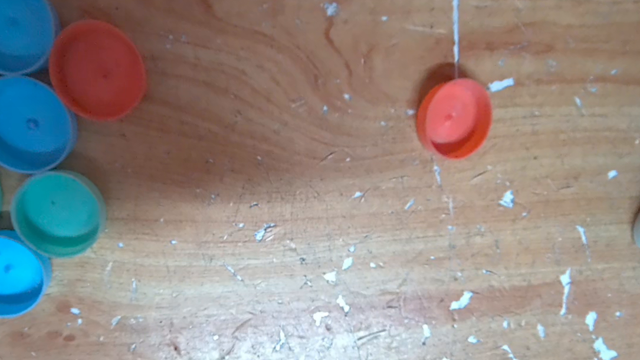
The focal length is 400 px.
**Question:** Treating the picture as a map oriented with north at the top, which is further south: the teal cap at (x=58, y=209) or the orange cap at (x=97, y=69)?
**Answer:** the teal cap

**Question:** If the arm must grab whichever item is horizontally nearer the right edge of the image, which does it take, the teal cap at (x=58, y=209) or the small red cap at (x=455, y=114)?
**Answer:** the small red cap

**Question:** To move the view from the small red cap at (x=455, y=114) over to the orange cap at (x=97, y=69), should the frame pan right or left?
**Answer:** left

